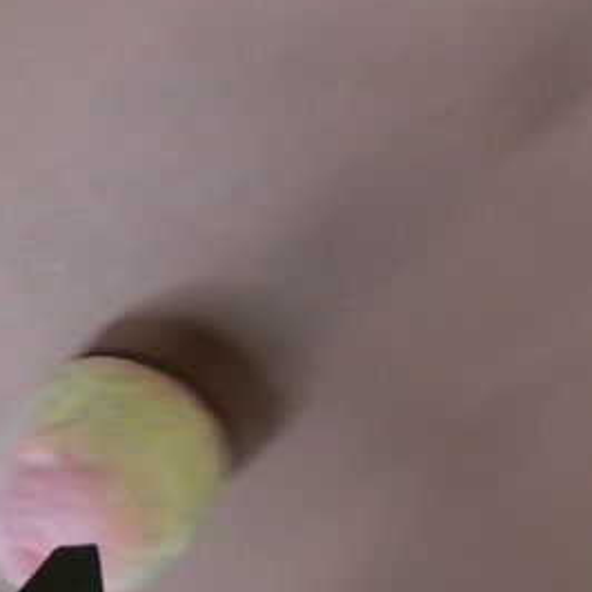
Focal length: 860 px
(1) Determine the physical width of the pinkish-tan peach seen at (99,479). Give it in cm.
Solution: I'd say 7.8 cm.
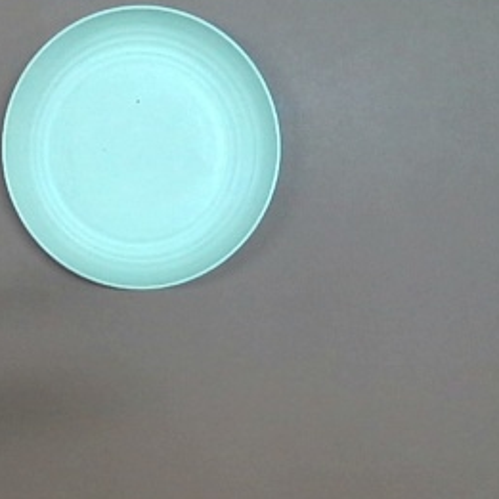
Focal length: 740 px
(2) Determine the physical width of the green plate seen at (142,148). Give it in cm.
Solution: I'd say 23.0 cm.
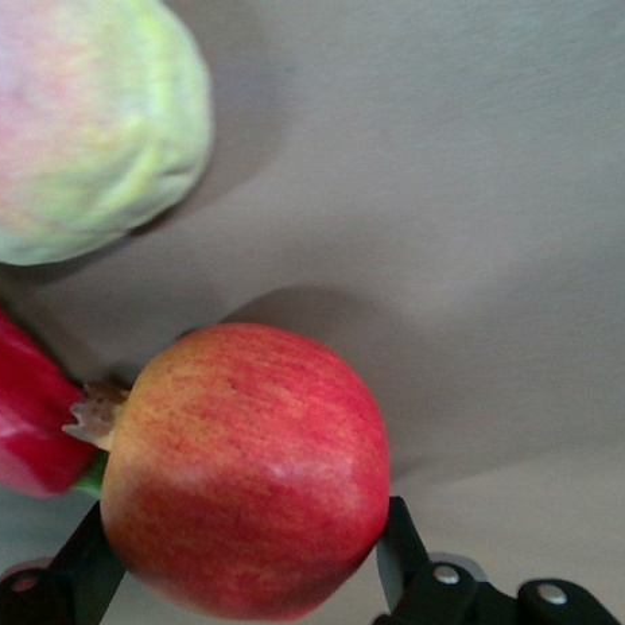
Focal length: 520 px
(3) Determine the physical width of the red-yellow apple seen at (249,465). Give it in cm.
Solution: I'd say 7.1 cm.
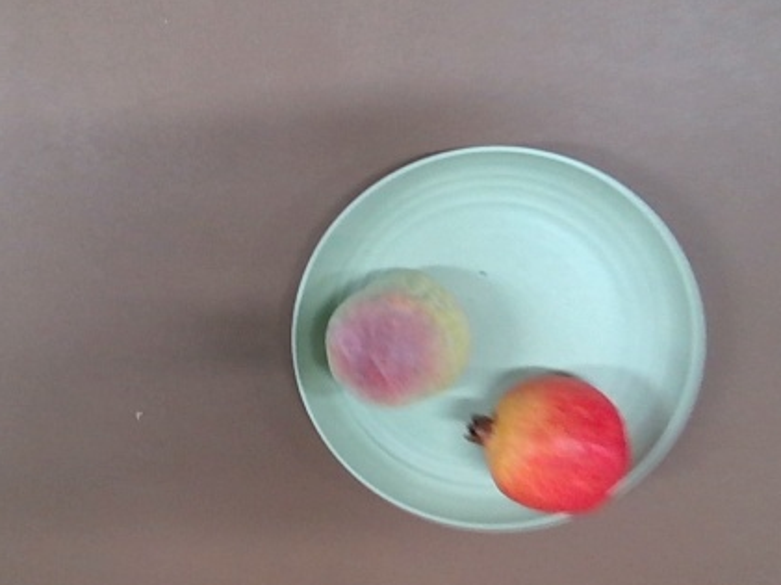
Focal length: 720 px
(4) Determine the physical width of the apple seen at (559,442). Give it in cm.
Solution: I'd say 7.7 cm.
